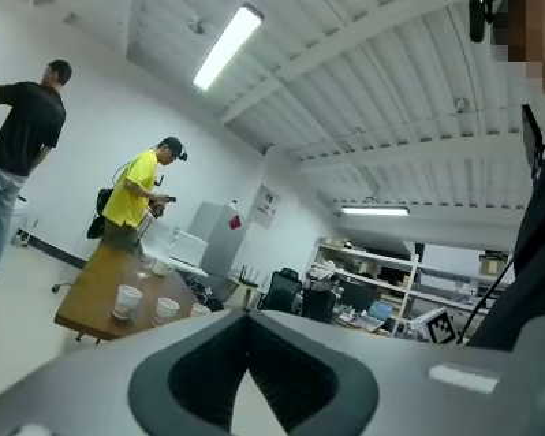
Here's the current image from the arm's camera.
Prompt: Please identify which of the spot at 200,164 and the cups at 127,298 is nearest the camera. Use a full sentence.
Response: Looking at the spot at 200,164 and the cups at 127,298, the camera sits closer to the cups at 127,298.

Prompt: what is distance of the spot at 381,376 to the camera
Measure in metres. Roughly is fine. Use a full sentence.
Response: The depth of the spot at 381,376 is 0.06 metres.

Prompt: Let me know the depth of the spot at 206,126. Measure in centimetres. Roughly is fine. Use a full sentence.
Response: From the viewpoint of this photo, the spot at 206,126 is 269 centimetres away.

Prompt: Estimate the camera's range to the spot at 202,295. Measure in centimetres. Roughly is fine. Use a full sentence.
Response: The spot at 202,295 is at a depth of 191 centimetres.

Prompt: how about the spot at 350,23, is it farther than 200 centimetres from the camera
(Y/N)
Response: N

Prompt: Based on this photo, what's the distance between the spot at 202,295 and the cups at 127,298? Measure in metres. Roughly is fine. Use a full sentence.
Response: The vector from the spot at 202,295 to the cups at 127,298 has a length of 1.53 metres.

